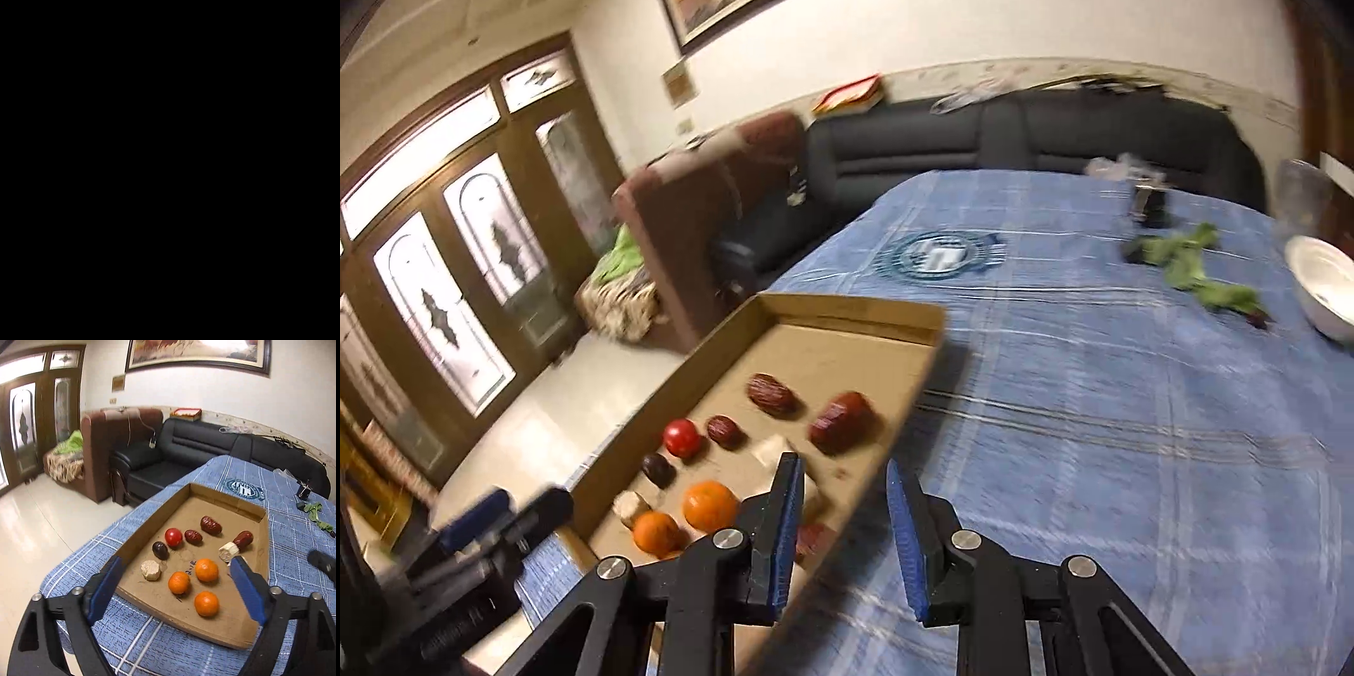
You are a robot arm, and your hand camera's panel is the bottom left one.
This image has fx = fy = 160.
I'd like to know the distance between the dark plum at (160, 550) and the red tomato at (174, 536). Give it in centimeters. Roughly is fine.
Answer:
Around 3 centimeters.
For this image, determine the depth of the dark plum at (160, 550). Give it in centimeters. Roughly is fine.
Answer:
Roughly 23 centimeters.
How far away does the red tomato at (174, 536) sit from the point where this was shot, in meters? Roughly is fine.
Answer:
That's 0.25 meters.
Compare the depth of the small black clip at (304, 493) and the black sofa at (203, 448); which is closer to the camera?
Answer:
The small black clip is the nearer one.
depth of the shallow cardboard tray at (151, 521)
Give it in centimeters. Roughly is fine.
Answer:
Looks like 27 centimeters.
